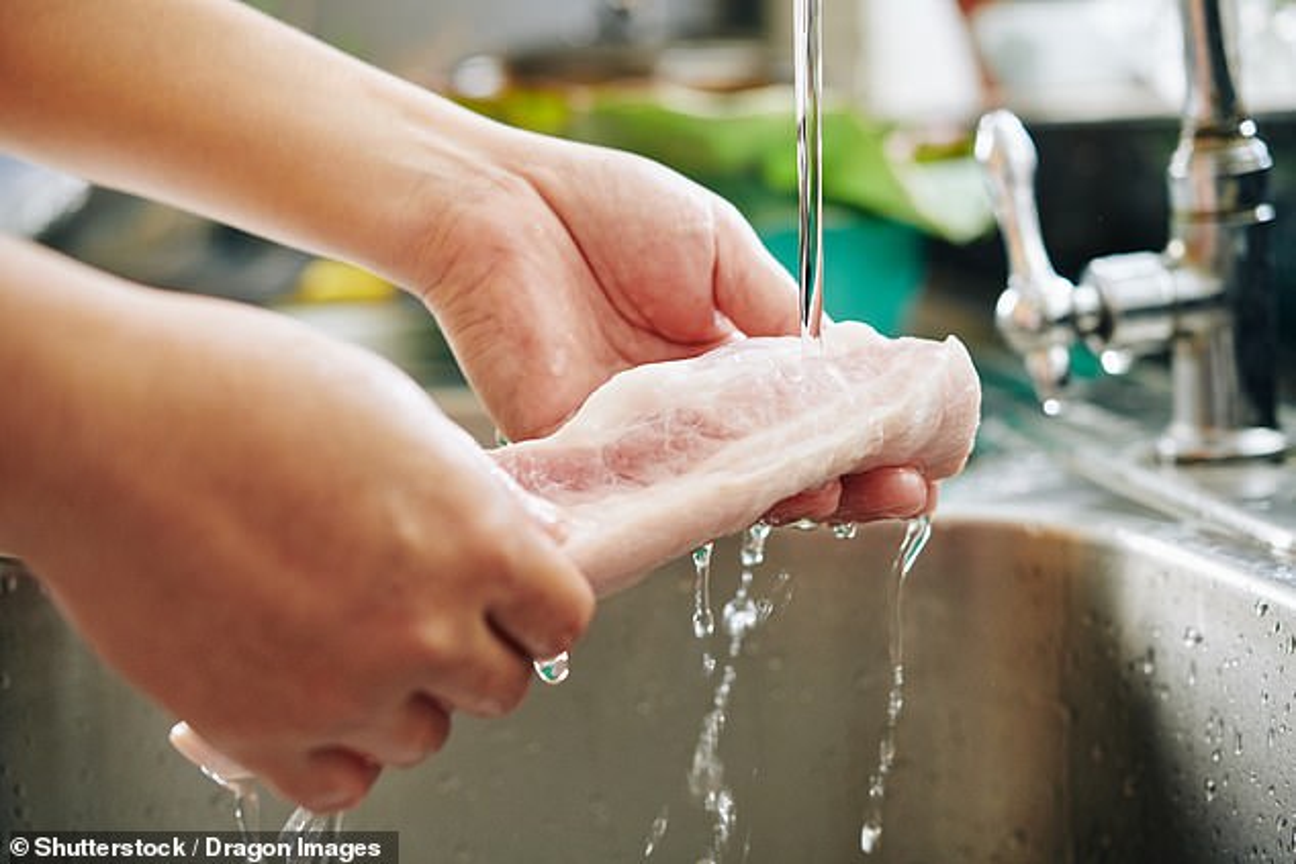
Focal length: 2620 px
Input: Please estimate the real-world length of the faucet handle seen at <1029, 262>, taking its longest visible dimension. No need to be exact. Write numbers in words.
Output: Twelve centimetres
